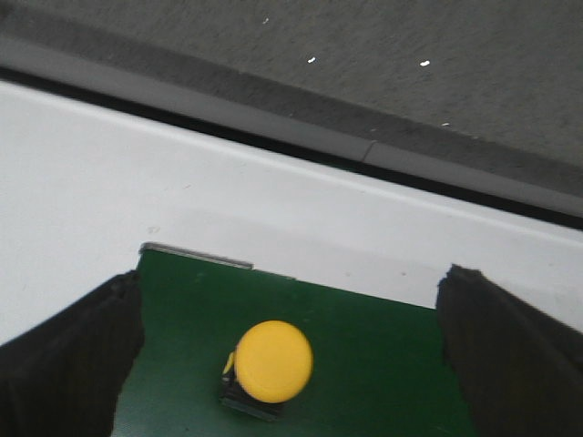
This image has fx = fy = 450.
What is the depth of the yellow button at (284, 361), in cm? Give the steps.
True size: about 4.1 cm
Edges: (235, 361), (312, 361)
Apparent size = 312 - 235 = 77 px
Distance from the camera = focal length * true size / apparent size = 450 * 4.1 / 77 = 24.0 cm
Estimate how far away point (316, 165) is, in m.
0.465
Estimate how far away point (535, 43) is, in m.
0.503
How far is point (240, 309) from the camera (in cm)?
29.8
